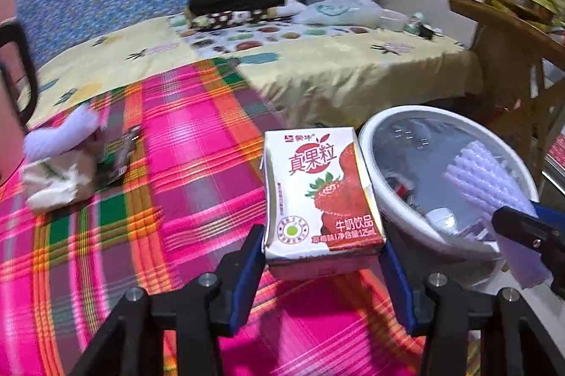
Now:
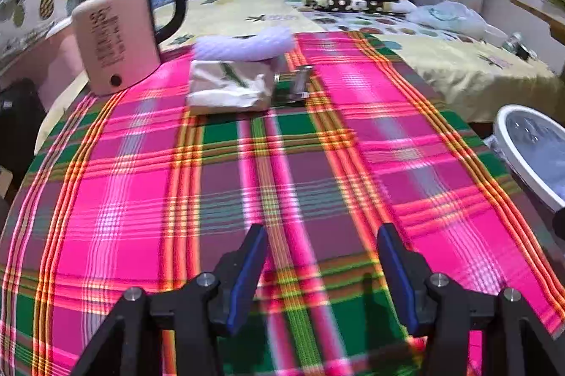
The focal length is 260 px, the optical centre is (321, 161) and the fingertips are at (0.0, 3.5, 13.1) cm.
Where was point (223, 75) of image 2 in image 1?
[46, 174]
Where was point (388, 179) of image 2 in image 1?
[186, 269]
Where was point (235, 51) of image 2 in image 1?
[49, 146]
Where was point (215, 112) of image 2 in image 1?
[54, 209]
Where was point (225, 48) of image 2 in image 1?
[42, 145]
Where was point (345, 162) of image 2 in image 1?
[146, 254]
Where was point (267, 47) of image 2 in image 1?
[67, 138]
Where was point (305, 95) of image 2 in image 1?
[124, 170]
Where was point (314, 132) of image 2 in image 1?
[125, 218]
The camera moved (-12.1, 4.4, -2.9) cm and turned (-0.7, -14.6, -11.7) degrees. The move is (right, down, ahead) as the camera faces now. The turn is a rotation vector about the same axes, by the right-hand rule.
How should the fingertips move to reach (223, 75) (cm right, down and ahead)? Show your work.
Match in image 1: (46, 174)
Lens distortion: too large to triangulate
Depth: about 22.9 cm
Right of the camera: about -9.5 cm
Down from the camera: about -8.4 cm
Offset = (right, down, depth) - fingertips = (-9.5, -8.4, 22.9) - (0.0, 3.5, 13.1) = (-9.5, -11.9, 9.8) cm
Would closing now pinch that exact spot? no
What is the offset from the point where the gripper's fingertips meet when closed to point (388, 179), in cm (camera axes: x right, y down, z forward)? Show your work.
Match in image 1: (186, 269)
Lens distortion: too large to triangulate
Depth: about 20.5 cm
Right of the camera = (x - centre x) * depth / focal length = (388 - 321) * 20.5 / 260 = 5.3 cm
Down from the camera = (y - centre y) * depth / focal length = (179 - 161) * 20.5 / 260 = 1.4 cm
Offset = (right, down, depth) - fingertips = (5.3, 1.4, 20.5) - (0.0, 3.5, 13.1) = (5.3, -2.1, 7.4) cm
Would closing now pinch that exact spot? no
